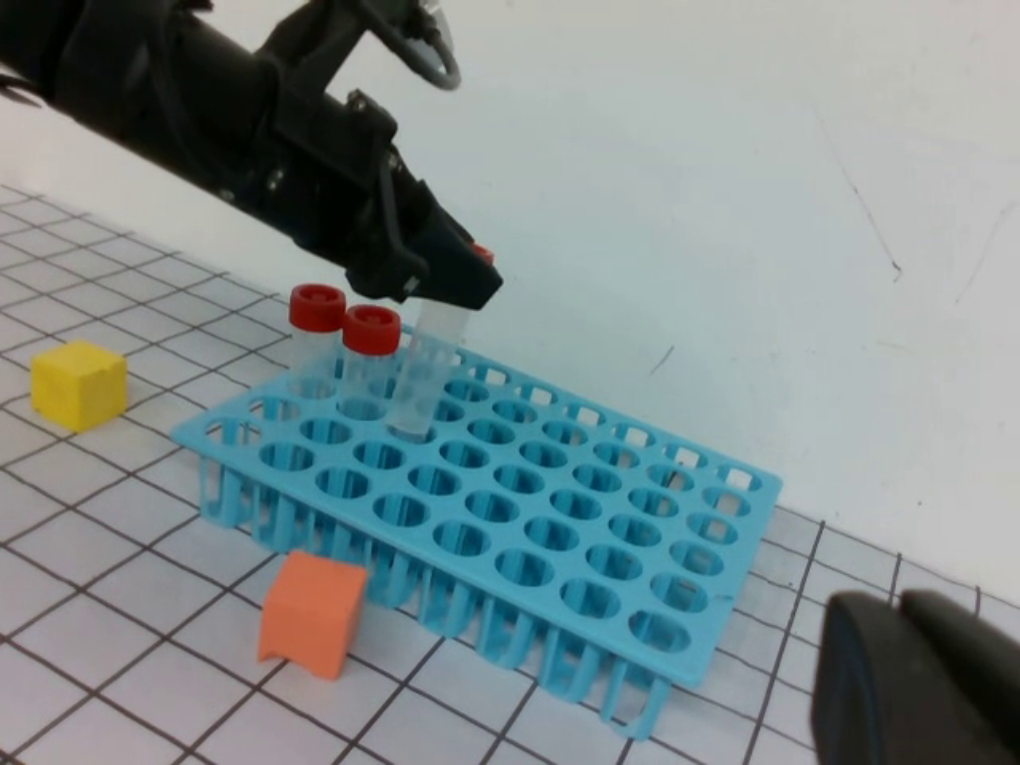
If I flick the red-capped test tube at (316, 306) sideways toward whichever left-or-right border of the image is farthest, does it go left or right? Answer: right
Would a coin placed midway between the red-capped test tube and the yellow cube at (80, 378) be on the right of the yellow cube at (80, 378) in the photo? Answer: yes
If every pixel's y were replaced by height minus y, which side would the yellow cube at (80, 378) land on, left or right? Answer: left
